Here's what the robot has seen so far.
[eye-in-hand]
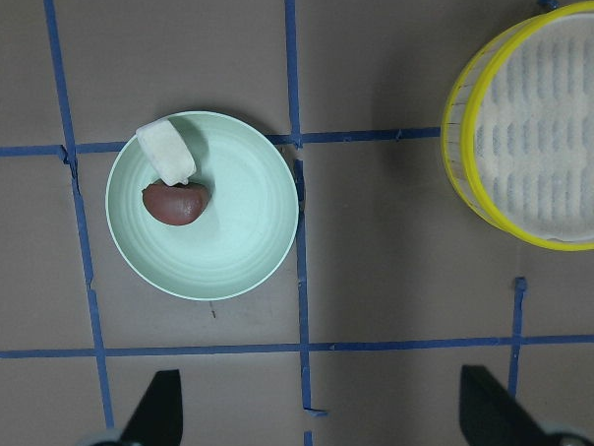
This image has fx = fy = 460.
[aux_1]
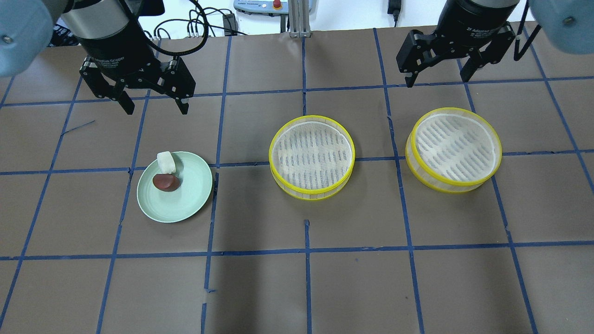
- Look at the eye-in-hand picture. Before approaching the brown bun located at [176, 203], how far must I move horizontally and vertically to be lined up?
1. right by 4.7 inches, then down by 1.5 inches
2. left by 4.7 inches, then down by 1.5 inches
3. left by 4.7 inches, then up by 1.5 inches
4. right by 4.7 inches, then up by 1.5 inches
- 3
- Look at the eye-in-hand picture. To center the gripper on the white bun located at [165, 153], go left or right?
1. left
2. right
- 1
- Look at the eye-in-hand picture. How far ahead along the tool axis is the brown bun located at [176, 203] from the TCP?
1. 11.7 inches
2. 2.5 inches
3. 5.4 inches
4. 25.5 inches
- 1
